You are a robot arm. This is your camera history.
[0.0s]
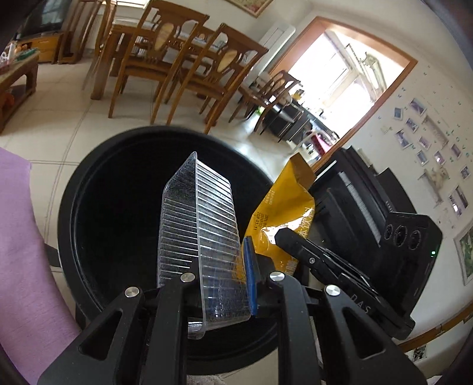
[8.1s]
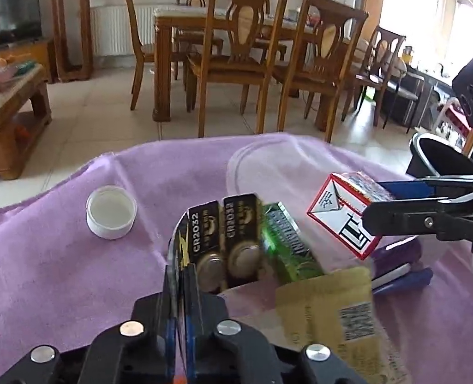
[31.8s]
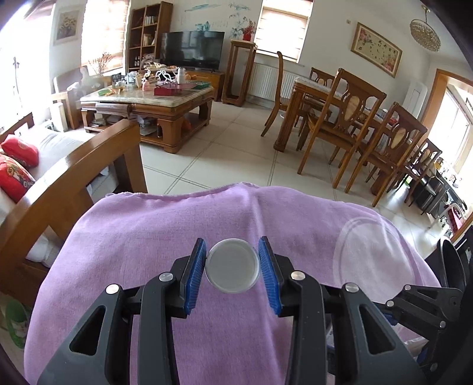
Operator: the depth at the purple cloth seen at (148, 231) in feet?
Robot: 0.5
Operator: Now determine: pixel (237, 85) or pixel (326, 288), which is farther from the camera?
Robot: pixel (237, 85)
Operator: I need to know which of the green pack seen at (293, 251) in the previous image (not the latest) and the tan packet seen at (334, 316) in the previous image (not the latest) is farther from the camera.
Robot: green pack
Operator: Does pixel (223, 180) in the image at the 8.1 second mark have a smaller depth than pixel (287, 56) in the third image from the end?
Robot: Yes
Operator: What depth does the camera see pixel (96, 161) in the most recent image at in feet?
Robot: 1.7
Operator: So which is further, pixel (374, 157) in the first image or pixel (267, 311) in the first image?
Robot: pixel (374, 157) in the first image
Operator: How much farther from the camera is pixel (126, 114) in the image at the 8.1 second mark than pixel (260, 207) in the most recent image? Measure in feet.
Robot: 5.8
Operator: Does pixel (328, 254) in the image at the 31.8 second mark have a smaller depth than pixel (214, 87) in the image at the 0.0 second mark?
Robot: Yes
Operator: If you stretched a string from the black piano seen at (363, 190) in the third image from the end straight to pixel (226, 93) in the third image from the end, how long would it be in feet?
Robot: 4.8
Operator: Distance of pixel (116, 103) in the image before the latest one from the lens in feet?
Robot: 6.8
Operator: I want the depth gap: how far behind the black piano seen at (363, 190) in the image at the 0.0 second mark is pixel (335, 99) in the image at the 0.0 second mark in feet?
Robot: 8.2
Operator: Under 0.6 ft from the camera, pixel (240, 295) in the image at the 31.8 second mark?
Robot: Yes
